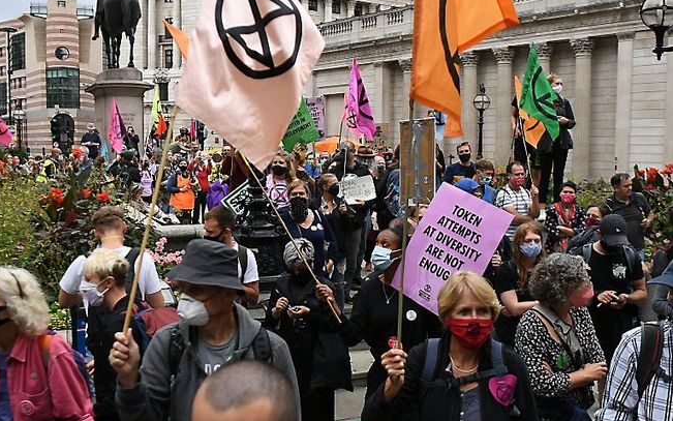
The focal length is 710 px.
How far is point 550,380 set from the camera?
3.92 m

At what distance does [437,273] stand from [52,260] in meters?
5.50

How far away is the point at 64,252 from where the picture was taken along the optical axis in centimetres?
848

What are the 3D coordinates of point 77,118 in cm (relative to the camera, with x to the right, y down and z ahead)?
(-2063, -732, 5555)

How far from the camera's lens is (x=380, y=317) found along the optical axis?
4.99 meters

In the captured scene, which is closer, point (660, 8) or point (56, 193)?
point (56, 193)

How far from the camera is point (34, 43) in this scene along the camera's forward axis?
66.0 metres

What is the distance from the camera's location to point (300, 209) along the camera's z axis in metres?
7.41

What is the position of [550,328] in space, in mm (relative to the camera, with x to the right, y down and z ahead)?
(1216, 668, 4137)

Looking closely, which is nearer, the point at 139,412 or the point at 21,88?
the point at 139,412

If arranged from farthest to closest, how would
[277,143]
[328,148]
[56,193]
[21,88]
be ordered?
1. [21,88]
2. [328,148]
3. [56,193]
4. [277,143]

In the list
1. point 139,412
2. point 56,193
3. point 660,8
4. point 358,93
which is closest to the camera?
point 139,412

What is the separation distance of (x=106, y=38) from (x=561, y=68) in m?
17.2

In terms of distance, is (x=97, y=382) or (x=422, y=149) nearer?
(x=97, y=382)

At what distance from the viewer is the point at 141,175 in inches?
607

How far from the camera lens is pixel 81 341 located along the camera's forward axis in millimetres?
5541

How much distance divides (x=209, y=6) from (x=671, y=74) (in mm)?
23677

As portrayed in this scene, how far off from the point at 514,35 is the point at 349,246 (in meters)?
20.8

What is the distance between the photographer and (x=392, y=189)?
10787 mm

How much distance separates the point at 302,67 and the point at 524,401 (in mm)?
2217

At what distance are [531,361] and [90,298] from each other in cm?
293

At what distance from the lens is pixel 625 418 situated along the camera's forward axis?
335 centimetres

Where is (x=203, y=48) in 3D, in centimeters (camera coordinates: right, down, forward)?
(-74, -90, 390)
